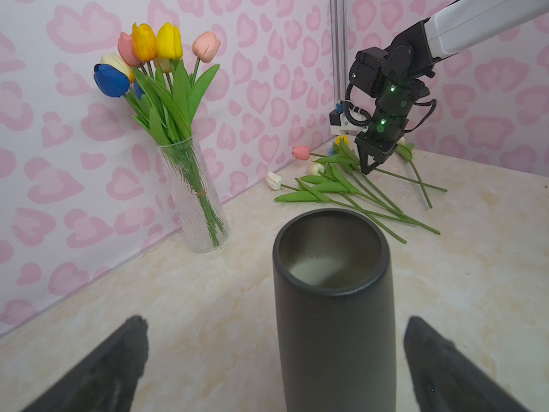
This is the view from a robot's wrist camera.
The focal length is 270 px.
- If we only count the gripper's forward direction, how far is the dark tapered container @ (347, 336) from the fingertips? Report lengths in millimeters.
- The dark tapered container @ (347, 336) is 30 millimeters ahead.
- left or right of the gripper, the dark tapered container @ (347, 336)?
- Right, judging by the image.
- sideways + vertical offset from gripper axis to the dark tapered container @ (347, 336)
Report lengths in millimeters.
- To center the dark tapered container @ (347, 336) on the tool axis, the gripper moves 41 millimeters to the right and 47 millimeters down.
